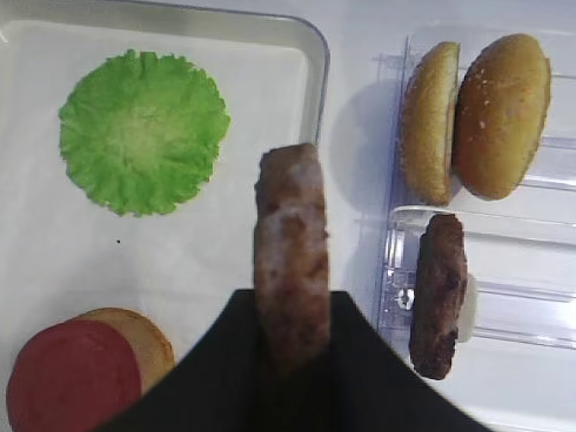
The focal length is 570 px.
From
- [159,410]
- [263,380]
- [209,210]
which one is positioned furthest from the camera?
[209,210]

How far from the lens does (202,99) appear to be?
0.398m

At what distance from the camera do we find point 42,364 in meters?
0.357

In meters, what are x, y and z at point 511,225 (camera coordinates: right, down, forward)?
(0.147, 0.007, 0.378)

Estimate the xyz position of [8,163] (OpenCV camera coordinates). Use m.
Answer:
(-0.194, -0.037, 0.404)

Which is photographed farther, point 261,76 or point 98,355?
point 261,76

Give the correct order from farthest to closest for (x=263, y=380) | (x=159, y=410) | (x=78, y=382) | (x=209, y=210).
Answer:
(x=209, y=210), (x=78, y=382), (x=263, y=380), (x=159, y=410)

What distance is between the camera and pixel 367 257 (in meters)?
0.381

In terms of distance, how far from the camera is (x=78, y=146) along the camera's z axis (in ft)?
1.315

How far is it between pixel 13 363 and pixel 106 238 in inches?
3.91

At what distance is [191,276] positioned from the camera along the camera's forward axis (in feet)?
1.263

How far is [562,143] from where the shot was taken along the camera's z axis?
1.255ft

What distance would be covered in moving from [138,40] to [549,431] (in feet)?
1.236

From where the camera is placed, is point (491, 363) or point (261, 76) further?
point (261, 76)

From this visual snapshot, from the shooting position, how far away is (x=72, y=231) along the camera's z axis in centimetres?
39.4

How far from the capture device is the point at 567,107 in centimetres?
38.5

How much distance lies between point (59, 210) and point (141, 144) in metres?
0.072

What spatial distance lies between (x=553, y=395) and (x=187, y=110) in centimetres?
30.1

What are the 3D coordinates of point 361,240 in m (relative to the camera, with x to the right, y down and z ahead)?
(0.049, 0.016, 0.383)

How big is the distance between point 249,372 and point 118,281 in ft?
1.037

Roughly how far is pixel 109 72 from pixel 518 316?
322mm

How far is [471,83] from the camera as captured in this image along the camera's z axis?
1.029ft

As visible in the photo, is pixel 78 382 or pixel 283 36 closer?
pixel 78 382
